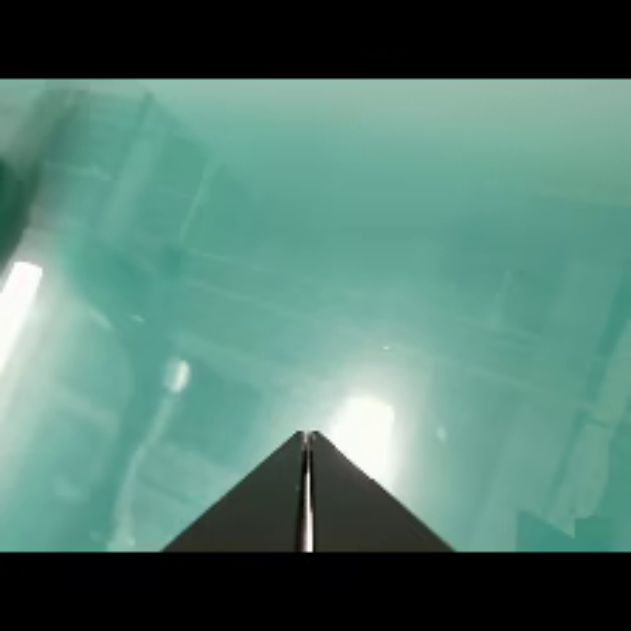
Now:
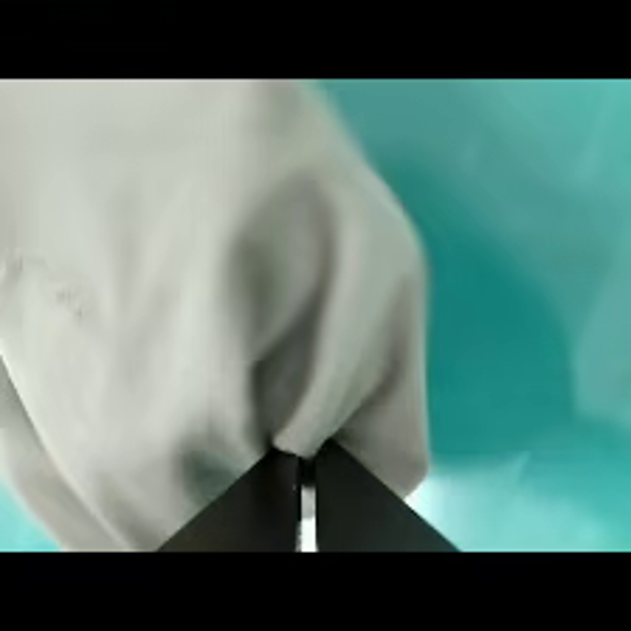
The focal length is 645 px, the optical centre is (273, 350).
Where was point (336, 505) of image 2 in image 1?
on the gripper
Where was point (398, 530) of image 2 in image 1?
on the gripper
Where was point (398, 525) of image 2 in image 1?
on the gripper
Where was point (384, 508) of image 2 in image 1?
on the gripper
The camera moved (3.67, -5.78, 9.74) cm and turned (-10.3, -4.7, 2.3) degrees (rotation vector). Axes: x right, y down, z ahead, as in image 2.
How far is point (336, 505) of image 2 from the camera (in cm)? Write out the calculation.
Same point in image 1: it moves with the camera, so can't triangulate
Estimated depth ≈ 12.7 cm
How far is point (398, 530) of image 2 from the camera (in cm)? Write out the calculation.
Same point in image 1: it moves with the camera, so can't triangulate
Estimated depth ≈ 11.3 cm
